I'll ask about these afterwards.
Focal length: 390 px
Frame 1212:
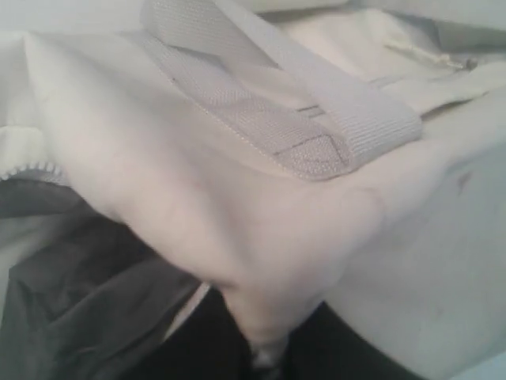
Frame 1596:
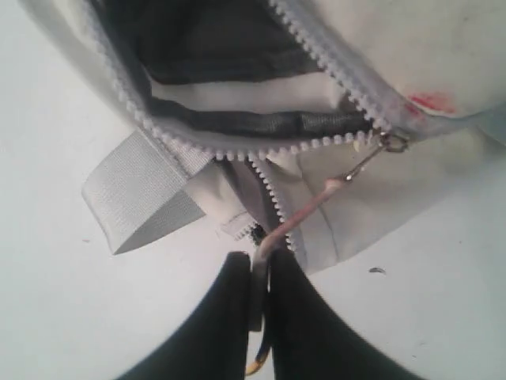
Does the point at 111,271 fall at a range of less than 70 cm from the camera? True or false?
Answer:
true
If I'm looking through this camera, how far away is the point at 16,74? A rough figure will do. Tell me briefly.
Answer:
Roughly 26 cm.
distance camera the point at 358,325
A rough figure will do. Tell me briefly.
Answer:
Around 31 cm.
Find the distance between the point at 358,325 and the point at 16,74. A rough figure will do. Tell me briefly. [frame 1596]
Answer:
Around 31 cm, point to point.
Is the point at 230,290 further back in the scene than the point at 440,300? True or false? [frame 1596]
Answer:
false
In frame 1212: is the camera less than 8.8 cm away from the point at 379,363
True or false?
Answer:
true
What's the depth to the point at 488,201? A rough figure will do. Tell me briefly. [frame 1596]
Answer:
Maybe 28 cm.
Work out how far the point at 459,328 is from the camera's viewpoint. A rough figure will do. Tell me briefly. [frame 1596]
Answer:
Around 31 cm.
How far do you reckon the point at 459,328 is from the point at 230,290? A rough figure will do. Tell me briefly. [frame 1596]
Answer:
About 29 cm, straight-line.
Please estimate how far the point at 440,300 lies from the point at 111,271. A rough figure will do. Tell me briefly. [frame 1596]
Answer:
Around 25 cm, point to point.
